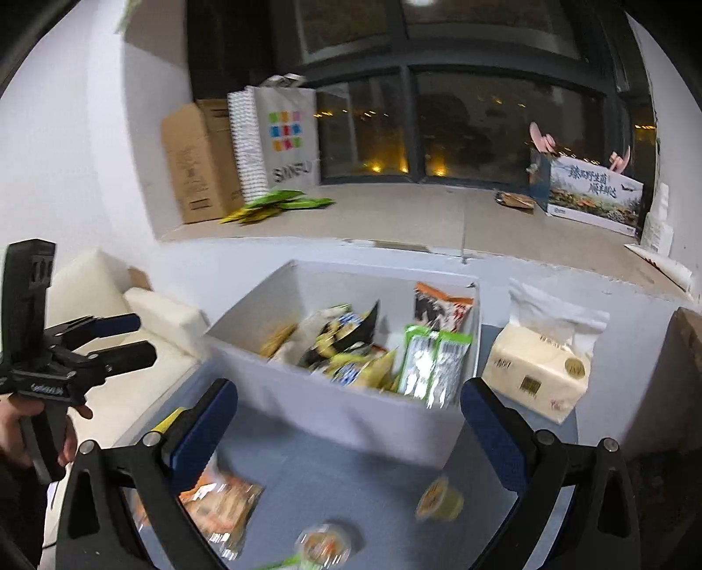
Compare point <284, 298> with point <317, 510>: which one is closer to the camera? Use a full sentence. The nearer to the camera, of point <284, 298> and point <317, 510>, is point <317, 510>.
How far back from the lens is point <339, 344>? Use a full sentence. The distance from the camera to point <339, 344> is 34.0 cm.
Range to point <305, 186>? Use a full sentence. The camera is separated from point <305, 186> by 90.2 cm.
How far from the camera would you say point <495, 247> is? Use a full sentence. Relative to the camera, point <495, 247> sits at a depth of 37.1 cm.
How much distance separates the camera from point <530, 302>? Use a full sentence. Measured from the camera, point <530, 302> is 24.6 cm away.
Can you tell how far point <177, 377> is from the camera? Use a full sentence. From the lens, point <177, 377> is about 75.7 cm away.
